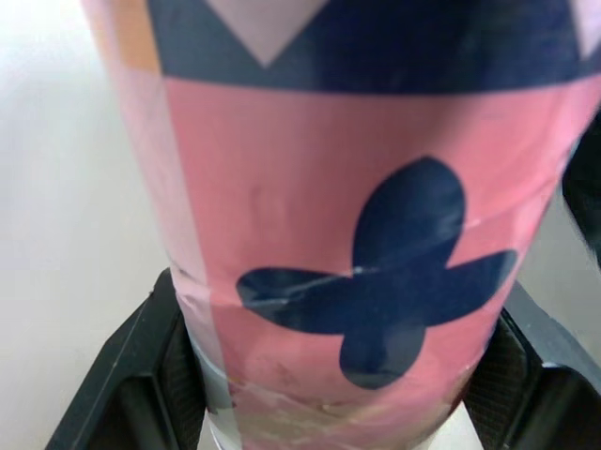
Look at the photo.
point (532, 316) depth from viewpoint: 64 mm
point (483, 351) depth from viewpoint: 65 mm
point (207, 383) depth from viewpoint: 66 mm
